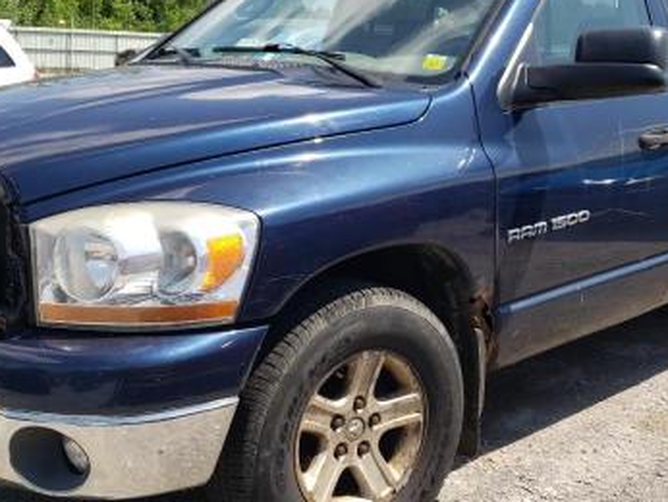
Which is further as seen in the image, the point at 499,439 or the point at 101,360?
the point at 499,439

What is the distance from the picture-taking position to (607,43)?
3.18 m

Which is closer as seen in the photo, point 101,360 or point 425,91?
point 101,360

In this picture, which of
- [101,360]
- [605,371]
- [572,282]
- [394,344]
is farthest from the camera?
[605,371]

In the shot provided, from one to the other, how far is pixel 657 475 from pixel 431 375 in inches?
46.4

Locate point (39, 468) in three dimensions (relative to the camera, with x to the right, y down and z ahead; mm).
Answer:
(-714, 528, 2524)

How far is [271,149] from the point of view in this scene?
2.67 m

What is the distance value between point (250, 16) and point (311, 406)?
188 centimetres

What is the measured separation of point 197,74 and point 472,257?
111 centimetres

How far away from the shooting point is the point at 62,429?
2408 millimetres

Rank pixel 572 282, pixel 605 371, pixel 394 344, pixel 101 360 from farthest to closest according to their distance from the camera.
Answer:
1. pixel 605 371
2. pixel 572 282
3. pixel 394 344
4. pixel 101 360

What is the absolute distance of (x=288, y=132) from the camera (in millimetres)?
2729

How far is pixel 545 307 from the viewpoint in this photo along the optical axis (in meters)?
3.43

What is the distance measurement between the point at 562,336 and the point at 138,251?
1.76 m

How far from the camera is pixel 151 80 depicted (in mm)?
3352

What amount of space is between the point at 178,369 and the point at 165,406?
0.09m

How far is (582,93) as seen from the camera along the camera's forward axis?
10.5 ft

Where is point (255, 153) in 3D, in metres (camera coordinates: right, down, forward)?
(-0.20, -0.25, 2.65)

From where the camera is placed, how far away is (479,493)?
137 inches

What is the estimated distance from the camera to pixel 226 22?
4.12 m

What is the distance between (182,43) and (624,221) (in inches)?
73.2

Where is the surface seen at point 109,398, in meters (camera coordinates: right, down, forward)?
(-0.52, 0.34, 2.39)

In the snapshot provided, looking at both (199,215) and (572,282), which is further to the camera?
(572,282)
